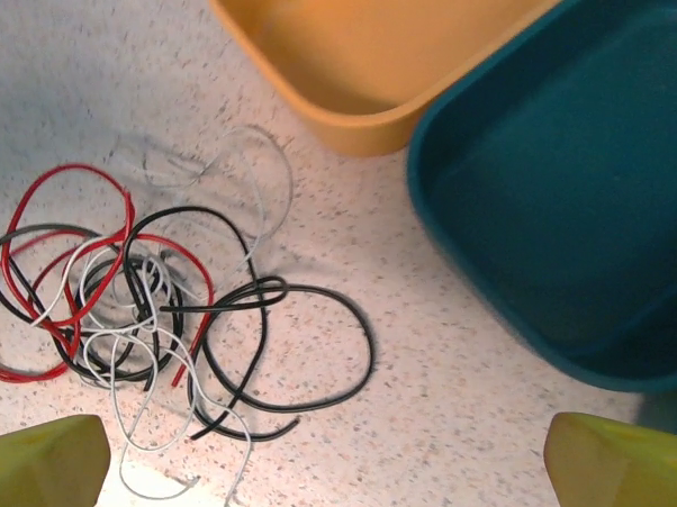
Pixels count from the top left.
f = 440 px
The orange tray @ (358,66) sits 29.2 cm from the camera.
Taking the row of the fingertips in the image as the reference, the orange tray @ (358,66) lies above it.
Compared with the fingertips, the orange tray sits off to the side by 2.4 cm to the right.
